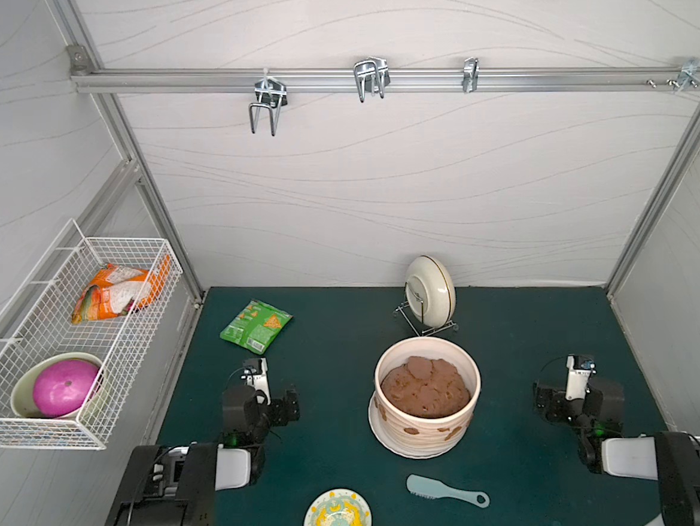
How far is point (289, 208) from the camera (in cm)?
108.3
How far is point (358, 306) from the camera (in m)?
1.178
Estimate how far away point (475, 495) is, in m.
0.869
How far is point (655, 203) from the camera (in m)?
1.037
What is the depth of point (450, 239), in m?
1.192
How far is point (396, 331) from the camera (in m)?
1.167
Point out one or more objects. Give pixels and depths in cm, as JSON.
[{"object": "white ceramic pot with mud", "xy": [425, 397], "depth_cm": 89.0}, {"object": "green snack packet", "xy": [256, 326], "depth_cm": 111.5}, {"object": "yellow teal patterned bowl", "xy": [337, 520], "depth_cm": 83.1}, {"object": "cream plate on rack", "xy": [430, 295], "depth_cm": 101.2}]
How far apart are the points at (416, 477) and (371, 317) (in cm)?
44.3
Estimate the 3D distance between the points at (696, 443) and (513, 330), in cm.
63.2
